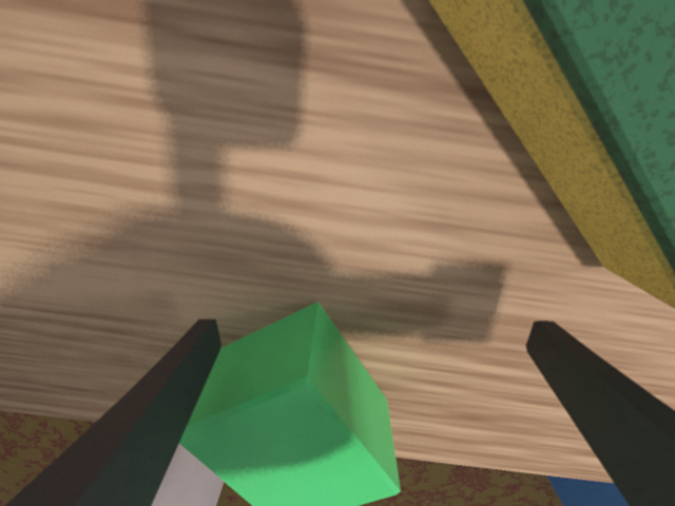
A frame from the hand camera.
<question>How far in front of the tool tip does pixel (353, 353) sit along the tool axis, ignoring sideways offset? Tell me briefly.</question>
<answer>Around 0.019 m forward.</answer>
<question>How much should the hand move in the plane normal to the approach direction to point right at the block at (295, 419)? Tell me briefly.</question>
<answer>Adjust 0.023 m left and 0.017 m down.</answer>
<question>I need to point straight at pixel (353, 353). How much left/right, how much up/down? Tell me briefly.</question>
<answer>About 0.005 m left and 0.027 m down.</answer>
